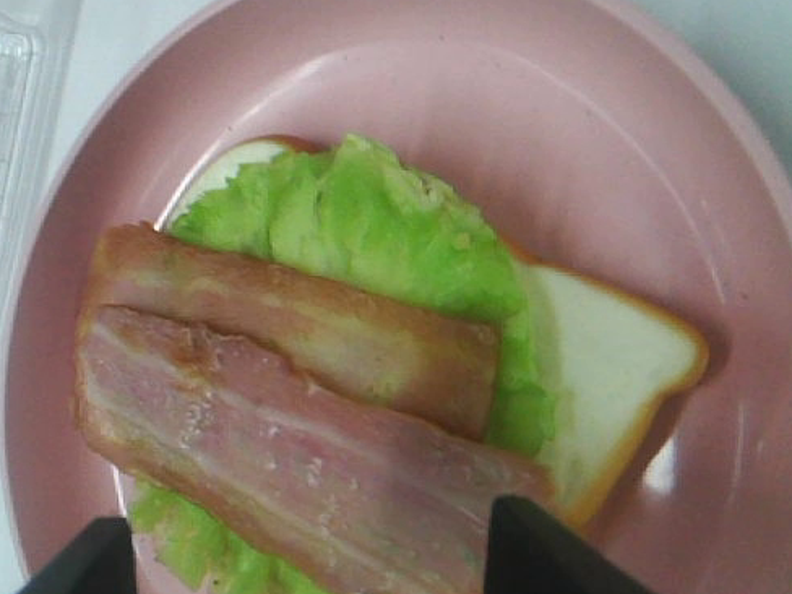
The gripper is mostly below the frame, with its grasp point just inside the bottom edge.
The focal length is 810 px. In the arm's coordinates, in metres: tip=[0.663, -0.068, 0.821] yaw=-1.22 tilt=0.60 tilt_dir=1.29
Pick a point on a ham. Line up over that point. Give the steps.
Ham: at (312, 464)
Where the gripper would land: (415, 502)
Gap right in the image ≈ -0.026 m
Gap up in the image ≈ 0.005 m
Image right, in the arm's axes = (cos(yaw), sin(yaw)) = (cos(-1.22), sin(-1.22)) = (0.344, -0.939)
Image up, in the arm's axes = (-sin(yaw), cos(yaw)) = (0.939, 0.344)
Move = gap right × image right + gap up × image up = -0.026 × (0.344, -0.939) + 0.005 × (0.939, 0.344) = (-0.004, 0.026) m
Goal = tip + move = (0.663, -0.068) + (-0.004, 0.026) = (0.659, -0.042) m
Length of the move = √((-0.004)² + 0.026²) = 0.026 m
Lined up already (within 0.02 m)? 0.026 ≥ 0.02, so no
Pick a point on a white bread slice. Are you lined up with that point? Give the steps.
White bread slice: at (604, 359)
Where the gripper would land: (415, 502)
Gap right in the image ≈ 0.034 m
Gap up in the image ≈ 0.030 m
Image right, in the arm's axes = (cos(yaw), sin(yaw)) = (cos(-1.22), sin(-1.22)) = (0.344, -0.939)
Image up, in the arm's axes = (-sin(yaw), cos(yaw)) = (0.939, 0.344)
Move = gap right × image right + gap up × image up = 0.034 × (0.344, -0.939) + 0.030 × (0.939, 0.344) = (0.040, -0.022) m
Goal = tip + move = (0.663, -0.068) + (0.040, -0.022) = (0.703, -0.090) m
Length of the move = √(0.040² + (-0.022)²) = 0.046 m
Lined up (within 0.02 m)? 0.046 ≥ 0.02, so no
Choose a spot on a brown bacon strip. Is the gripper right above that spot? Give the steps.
Brown bacon strip: at (312, 314)
Where the gripper would land: (415, 502)
Gap right in the image ≈ -0.029 m
Gap up in the image ≈ 0.039 m
Image right, in the arm's axes = (cos(yaw), sin(yaw)) = (cos(-1.22), sin(-1.22)) = (0.344, -0.939)
Image up, in the arm's axes = (-sin(yaw), cos(yaw)) = (0.939, 0.344)
Move = gap right × image right + gap up × image up = -0.029 × (0.344, -0.939) + 0.039 × (0.939, 0.344) = (0.027, 0.041) m
Goal = tip + move = (0.663, -0.068) + (0.027, 0.041) = (0.690, -0.027) m
Length of the move = √(0.027² + 0.041²) = 0.049 m
Lined up (within 0.02 m)? 0.049 ≥ 0.02, so no
